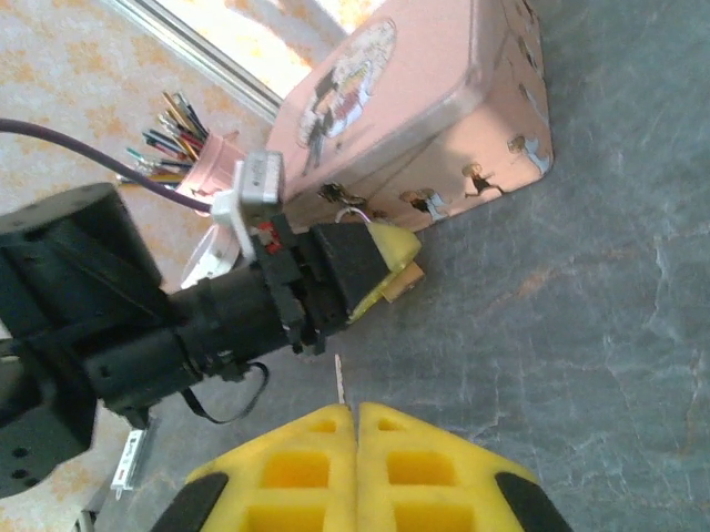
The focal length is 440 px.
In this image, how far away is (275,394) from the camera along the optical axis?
380 millimetres

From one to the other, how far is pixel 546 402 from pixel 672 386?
0.171 ft

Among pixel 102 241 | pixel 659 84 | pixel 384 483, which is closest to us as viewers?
pixel 384 483

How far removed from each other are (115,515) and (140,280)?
47.4 cm

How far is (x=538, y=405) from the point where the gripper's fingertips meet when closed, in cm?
14.5

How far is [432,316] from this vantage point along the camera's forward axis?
283 mm

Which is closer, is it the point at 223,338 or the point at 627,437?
the point at 627,437

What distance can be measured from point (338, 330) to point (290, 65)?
0.601 meters

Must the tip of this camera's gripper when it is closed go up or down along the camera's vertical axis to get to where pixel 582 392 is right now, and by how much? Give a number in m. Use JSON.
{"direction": "down", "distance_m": 0.024}

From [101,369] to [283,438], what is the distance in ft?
0.639

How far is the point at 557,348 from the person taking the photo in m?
0.211

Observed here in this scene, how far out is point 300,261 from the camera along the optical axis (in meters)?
0.261

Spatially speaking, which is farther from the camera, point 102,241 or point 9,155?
point 9,155

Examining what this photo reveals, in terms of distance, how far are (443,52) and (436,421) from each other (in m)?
0.210

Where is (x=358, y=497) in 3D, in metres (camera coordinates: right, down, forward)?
(0.000, 0.032, 0.059)

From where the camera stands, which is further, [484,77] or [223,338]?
[223,338]

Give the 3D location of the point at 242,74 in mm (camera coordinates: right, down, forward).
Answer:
(-210, -336, 772)

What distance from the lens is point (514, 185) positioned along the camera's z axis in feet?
0.883

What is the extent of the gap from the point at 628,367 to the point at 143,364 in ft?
0.771

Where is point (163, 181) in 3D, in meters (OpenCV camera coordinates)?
(-0.230, -0.095, 0.506)

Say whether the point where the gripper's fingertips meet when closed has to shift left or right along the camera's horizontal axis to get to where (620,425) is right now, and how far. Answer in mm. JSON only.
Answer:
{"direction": "right", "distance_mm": 108}

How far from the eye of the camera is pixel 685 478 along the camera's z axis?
0.156 metres

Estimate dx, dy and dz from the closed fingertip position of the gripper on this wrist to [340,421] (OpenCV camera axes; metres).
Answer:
(-0.004, -0.005, -0.011)

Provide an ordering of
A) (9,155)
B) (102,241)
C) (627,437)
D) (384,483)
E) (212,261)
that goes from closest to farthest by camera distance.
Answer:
(384,483)
(627,437)
(102,241)
(212,261)
(9,155)

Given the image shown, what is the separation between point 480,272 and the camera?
268 millimetres

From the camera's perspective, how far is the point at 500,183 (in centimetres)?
26.9

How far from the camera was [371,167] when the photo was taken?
0.274 meters
